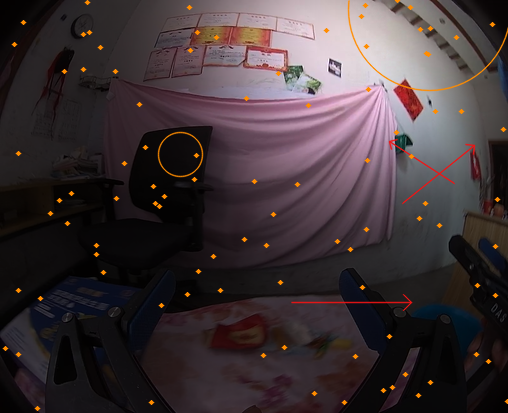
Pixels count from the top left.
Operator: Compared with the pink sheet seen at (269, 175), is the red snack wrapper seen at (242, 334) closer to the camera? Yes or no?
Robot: yes
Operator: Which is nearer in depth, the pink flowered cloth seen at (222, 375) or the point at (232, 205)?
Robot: The pink flowered cloth seen at (222, 375) sits closer.
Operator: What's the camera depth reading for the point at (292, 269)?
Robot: That's 1179 millimetres.
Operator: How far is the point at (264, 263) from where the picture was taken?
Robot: 1076 millimetres or so.
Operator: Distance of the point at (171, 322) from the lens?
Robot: It's roughly 259 millimetres from the lens.
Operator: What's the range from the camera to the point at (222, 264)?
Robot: About 1054 millimetres from the camera.
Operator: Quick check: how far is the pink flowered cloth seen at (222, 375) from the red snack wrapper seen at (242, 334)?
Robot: Roughly 70 millimetres.
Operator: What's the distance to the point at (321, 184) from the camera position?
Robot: It's roughly 1064 millimetres from the lens.
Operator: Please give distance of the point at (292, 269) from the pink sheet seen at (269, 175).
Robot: Just about 592 millimetres.
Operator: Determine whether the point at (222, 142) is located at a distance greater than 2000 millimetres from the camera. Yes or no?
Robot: no
